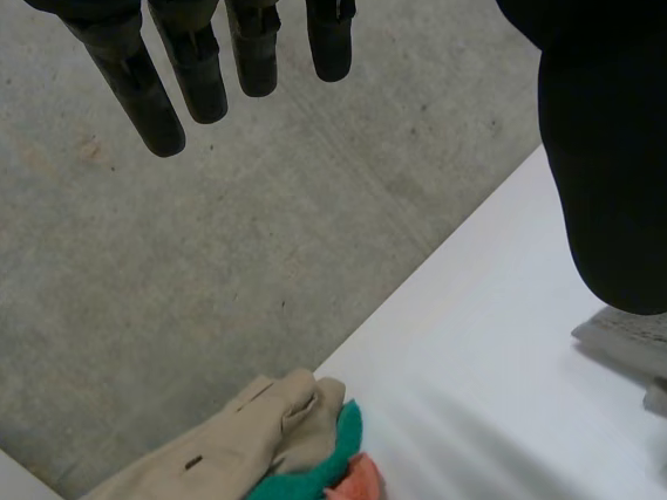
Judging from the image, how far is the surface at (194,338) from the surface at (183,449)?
20.2 cm
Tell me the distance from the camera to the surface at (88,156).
57.3 cm
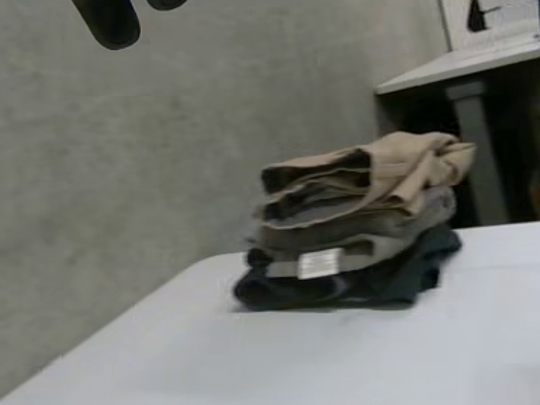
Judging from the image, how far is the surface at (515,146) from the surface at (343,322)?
158.0 cm
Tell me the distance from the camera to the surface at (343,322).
58.4 cm
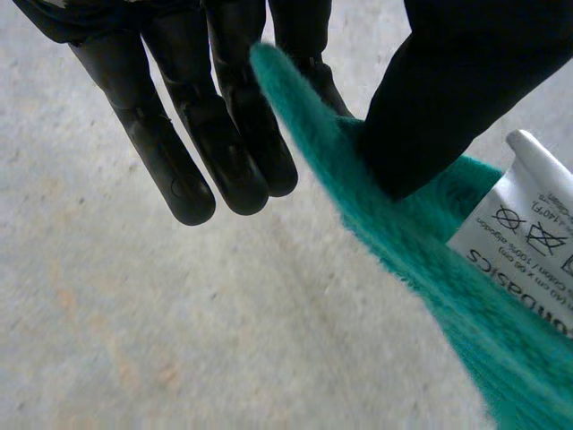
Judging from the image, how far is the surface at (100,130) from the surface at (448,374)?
80.2 cm
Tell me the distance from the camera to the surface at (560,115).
95.1 cm
